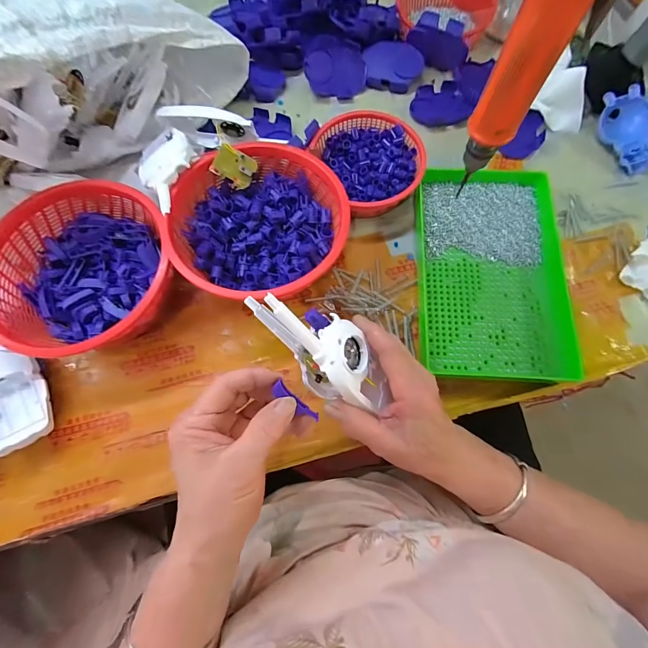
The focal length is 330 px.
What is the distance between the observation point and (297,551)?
293mm

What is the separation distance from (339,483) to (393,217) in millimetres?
317

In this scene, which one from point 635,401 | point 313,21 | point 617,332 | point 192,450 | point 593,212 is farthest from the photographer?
point 635,401

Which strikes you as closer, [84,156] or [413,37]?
[84,156]

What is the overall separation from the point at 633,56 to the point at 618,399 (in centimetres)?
116.2

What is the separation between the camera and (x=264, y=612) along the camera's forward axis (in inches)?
9.52

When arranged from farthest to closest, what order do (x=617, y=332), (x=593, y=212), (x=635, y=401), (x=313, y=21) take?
(x=635, y=401)
(x=313, y=21)
(x=593, y=212)
(x=617, y=332)

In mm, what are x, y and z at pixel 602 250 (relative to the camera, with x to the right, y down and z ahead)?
(329, -87, 387)

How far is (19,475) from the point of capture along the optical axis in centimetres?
32.4

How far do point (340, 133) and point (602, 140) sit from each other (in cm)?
34.2

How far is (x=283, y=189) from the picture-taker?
1.213ft

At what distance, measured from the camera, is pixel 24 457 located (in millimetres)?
324

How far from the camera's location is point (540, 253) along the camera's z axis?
0.374 metres

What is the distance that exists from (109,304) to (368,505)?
329 millimetres

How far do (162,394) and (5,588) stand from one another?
1.394 ft

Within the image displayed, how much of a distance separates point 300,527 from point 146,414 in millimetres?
196

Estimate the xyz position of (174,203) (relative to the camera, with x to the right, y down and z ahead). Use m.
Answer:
(-0.155, -0.125, 0.339)

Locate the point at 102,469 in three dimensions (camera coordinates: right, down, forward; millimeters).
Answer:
(-223, 146, 330)

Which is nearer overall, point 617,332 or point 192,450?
point 192,450

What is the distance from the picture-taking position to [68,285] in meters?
0.349

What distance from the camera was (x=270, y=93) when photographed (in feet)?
1.519

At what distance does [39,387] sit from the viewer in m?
0.330

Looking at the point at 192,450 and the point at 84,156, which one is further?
the point at 84,156
